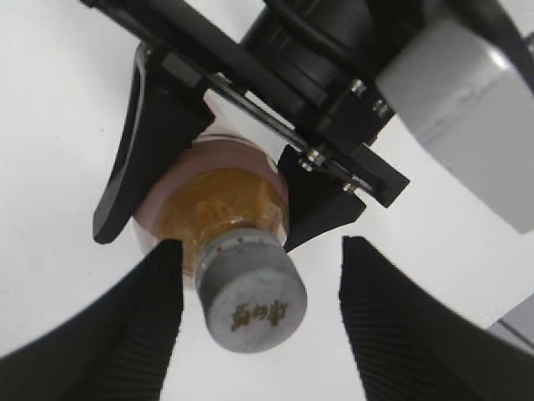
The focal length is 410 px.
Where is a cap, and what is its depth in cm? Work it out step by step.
Pixel: (251, 290)
Endpoints: (220, 236), (275, 345)
Span in pixels = √((275 - 220)² + (345 - 236)²) = 122 px
Actual span ≈ 3.5 cm
Depth = focal length · actual span / span in pixels = 410 · 3.5 / 122 = 11.8 cm
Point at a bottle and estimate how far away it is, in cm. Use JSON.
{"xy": [219, 200], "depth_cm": 14.0}
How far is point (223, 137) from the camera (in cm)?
16.3
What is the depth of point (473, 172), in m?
0.093
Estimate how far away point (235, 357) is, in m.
0.394
